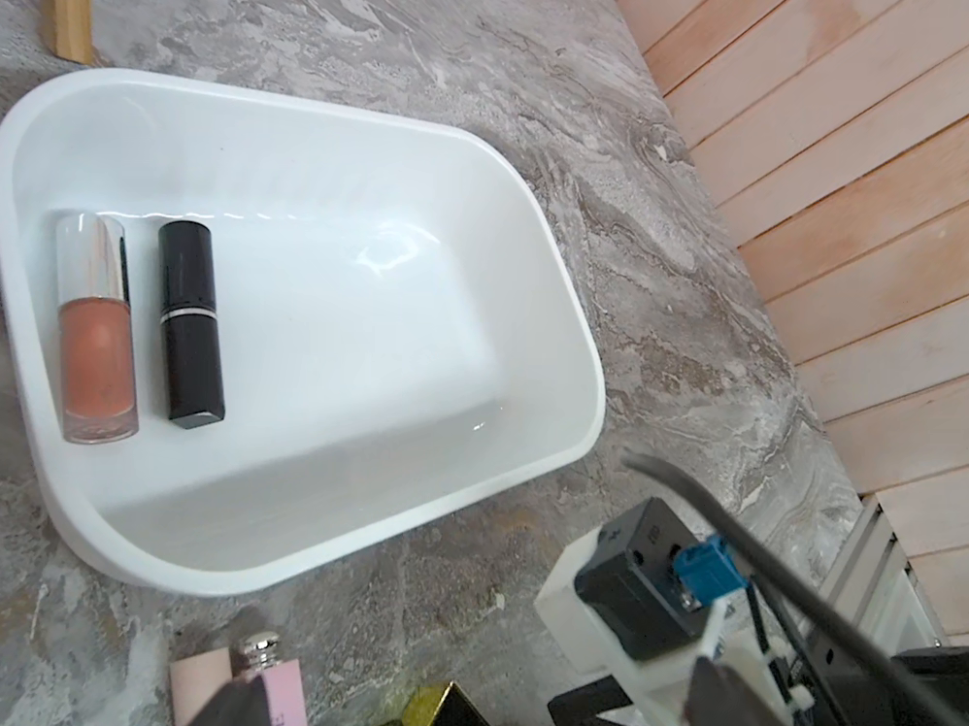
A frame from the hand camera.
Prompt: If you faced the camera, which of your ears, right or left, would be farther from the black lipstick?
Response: left

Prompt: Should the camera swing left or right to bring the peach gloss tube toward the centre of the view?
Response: left

